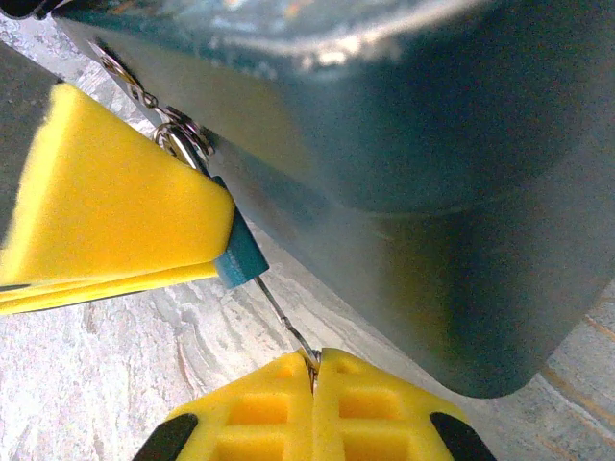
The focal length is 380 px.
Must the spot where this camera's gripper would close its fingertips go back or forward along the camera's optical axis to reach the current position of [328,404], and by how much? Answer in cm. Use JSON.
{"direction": "back", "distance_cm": 2.7}

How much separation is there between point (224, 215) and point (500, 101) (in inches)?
2.37

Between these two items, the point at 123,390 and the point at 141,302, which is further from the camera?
the point at 141,302

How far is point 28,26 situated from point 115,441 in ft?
2.10

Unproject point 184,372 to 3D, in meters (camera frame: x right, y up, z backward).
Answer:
(-0.053, -0.060, -0.159)

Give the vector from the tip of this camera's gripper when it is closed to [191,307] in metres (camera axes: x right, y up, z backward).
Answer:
(-0.056, -0.001, -0.082)

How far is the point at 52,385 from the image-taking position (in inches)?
8.34

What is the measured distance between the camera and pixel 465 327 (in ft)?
0.20

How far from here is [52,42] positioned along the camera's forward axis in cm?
57.0

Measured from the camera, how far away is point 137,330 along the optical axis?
0.19 metres

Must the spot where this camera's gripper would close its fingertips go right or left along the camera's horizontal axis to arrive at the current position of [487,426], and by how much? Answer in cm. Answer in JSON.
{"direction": "right", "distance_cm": 4.3}

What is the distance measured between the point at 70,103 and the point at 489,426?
0.11 metres

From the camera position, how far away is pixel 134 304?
0.20m

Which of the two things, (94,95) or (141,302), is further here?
(94,95)

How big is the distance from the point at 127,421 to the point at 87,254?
0.14 metres

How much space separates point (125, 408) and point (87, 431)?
0.03 m

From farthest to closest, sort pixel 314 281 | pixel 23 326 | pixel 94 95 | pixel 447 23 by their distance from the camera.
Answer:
1. pixel 94 95
2. pixel 23 326
3. pixel 314 281
4. pixel 447 23

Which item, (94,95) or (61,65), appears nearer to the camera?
(94,95)

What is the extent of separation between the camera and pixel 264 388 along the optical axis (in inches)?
2.87

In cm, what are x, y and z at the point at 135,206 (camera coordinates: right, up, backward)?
(-3.2, 0.5, -6.9)

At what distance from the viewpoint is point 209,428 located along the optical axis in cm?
6.0

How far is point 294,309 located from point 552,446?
86 millimetres

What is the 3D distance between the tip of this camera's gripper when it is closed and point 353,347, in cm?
3.2

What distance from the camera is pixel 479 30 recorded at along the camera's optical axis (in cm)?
3.4

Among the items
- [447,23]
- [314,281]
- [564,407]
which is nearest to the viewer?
[447,23]

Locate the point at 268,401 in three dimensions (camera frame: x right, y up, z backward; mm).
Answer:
(-8, -33, -72)

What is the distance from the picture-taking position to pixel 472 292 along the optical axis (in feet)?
0.17
